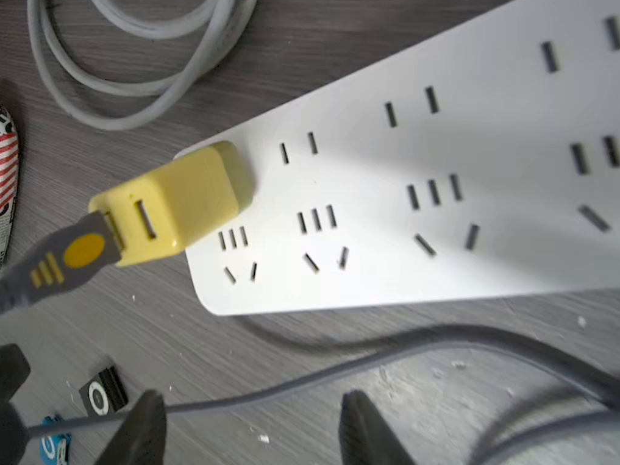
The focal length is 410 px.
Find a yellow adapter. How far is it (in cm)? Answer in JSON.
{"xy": [166, 209], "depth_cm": 12.8}
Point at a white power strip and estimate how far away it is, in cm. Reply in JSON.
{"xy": [576, 145], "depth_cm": 10.2}
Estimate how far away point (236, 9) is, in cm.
18.2
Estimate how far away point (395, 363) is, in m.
0.17
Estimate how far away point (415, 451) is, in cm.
16.5
